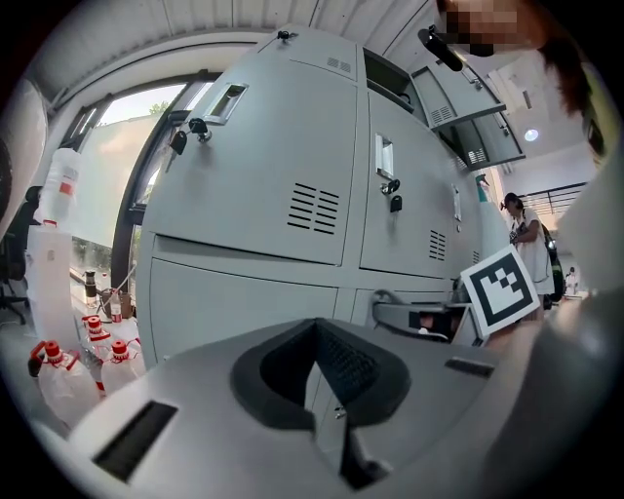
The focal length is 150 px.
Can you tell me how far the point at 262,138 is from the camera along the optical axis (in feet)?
0.560

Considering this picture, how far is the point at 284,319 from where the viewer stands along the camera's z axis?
17.9 centimetres

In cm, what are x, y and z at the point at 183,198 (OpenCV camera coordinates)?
(-15.7, -6.2, 13.9)

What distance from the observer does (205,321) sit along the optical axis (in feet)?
0.495

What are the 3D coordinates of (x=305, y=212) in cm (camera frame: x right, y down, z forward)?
(-1.0, -4.7, 19.0)

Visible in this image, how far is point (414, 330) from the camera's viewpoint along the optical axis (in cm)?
13.5

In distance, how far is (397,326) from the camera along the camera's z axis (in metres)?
0.156

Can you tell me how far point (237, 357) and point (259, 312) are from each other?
0.408ft

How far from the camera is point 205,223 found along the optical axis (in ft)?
0.489

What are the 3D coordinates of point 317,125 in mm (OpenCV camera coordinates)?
(6, -202, 198)

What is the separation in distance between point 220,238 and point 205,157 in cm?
11.1

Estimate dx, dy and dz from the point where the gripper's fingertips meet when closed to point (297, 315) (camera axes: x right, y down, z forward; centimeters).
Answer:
(-2.9, 3.5, 7.4)

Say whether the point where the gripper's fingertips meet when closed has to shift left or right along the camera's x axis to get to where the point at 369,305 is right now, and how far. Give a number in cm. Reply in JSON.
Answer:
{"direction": "right", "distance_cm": 8.0}

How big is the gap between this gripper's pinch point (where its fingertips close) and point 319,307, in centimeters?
8.8

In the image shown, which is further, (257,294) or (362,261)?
(362,261)

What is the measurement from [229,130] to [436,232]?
42.9 centimetres

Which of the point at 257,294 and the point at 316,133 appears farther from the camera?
the point at 316,133

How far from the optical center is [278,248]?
17.7 centimetres

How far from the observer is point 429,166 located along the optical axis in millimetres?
282

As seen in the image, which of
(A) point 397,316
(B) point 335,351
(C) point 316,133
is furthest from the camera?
(C) point 316,133

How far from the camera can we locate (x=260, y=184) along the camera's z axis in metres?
0.171

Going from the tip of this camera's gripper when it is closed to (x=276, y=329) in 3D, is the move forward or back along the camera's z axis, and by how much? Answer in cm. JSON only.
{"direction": "back", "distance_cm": 2.2}

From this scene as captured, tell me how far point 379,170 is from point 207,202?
10.69 inches

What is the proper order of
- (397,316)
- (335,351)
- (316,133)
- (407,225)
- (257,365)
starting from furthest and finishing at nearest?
(407,225) → (316,133) → (397,316) → (335,351) → (257,365)

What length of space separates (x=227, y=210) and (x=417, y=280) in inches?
13.29

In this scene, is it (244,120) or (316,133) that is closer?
(244,120)

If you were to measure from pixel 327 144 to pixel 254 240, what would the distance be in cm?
18.2
